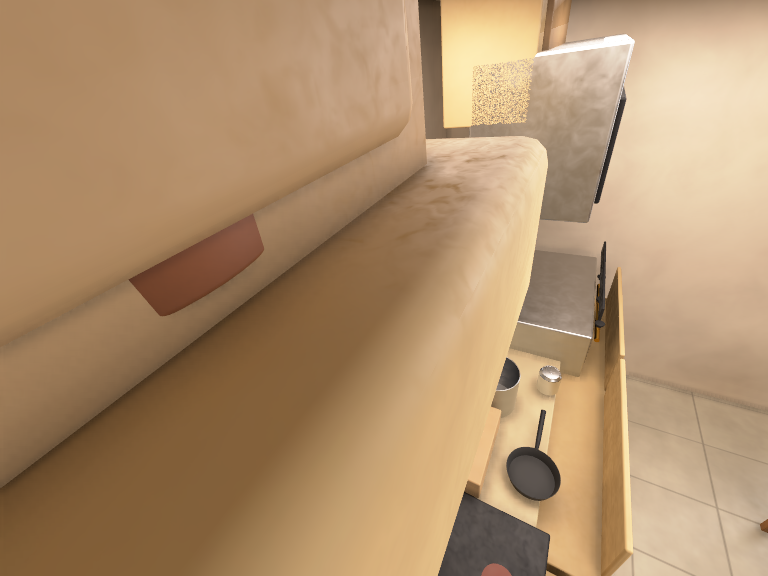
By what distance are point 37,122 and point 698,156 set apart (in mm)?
2472

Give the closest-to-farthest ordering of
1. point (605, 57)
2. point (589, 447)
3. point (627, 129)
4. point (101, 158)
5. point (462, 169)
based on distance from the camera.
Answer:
point (101, 158), point (462, 169), point (605, 57), point (589, 447), point (627, 129)

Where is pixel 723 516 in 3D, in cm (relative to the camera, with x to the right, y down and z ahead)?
(194.6, 131.0, 181.7)

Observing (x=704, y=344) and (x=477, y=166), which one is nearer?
(x=477, y=166)

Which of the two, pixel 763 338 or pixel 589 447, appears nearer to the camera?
pixel 589 447

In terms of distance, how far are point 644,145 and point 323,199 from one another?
224.7cm

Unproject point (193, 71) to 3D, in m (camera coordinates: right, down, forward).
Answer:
(-0.080, -0.090, 0.132)

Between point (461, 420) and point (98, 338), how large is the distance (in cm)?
22.6

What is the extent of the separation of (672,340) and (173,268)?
10.107 ft

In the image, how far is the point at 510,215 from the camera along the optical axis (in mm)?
302

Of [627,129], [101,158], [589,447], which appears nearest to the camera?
[101,158]

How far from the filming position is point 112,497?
0.383ft

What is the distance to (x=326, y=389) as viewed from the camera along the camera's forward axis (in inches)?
5.65

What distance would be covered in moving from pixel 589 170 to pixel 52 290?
1.459 m

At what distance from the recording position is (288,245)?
9.19 inches

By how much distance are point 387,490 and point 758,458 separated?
3207 millimetres

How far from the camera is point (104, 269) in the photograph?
0.400 ft

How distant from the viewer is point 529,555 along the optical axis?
3.574 feet

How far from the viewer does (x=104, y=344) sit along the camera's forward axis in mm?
147

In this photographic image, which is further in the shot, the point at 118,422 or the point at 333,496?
the point at 118,422

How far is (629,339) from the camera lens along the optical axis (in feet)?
8.017

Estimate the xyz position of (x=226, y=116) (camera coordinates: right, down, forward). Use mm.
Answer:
(-73, -80, 148)

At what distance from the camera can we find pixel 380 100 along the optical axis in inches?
9.92
